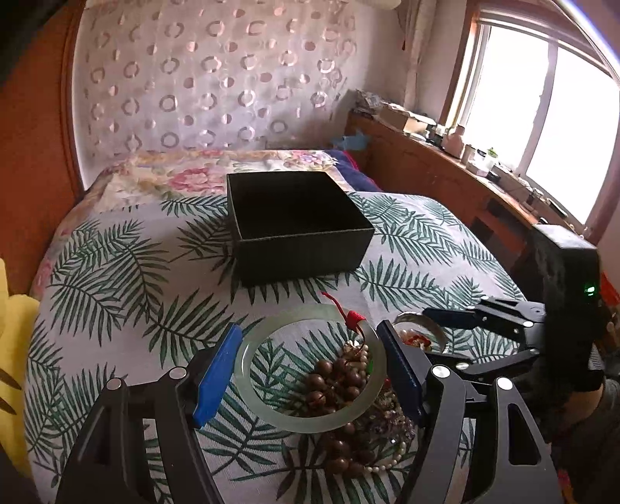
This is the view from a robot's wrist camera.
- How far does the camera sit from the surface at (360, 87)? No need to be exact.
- 6 feet.
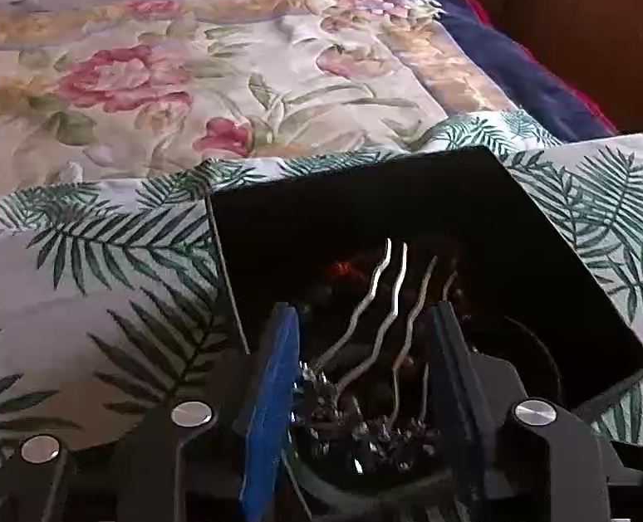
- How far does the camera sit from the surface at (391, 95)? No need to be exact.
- 3 feet.
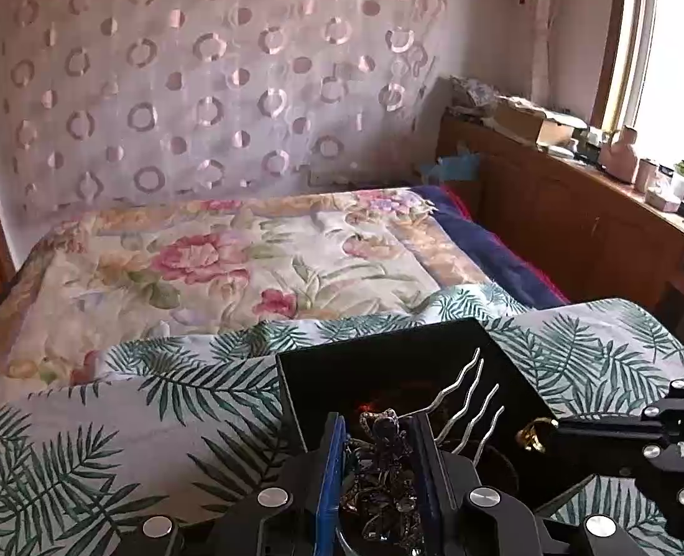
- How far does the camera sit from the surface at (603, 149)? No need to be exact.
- 4 feet.
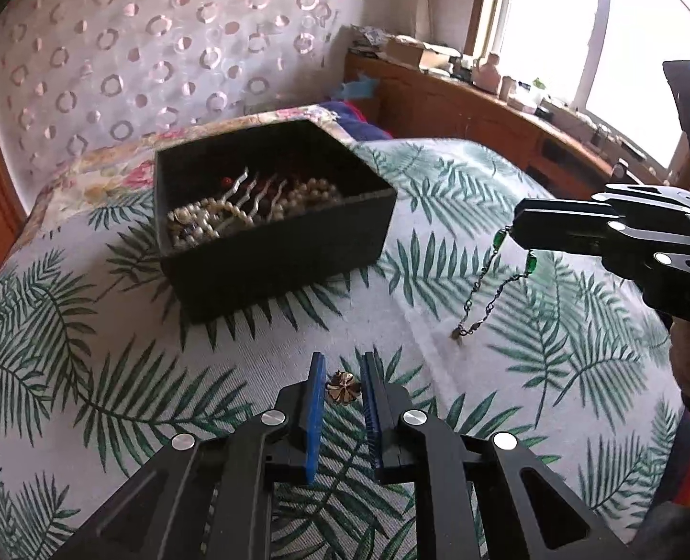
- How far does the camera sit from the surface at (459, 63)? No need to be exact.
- 4 feet.
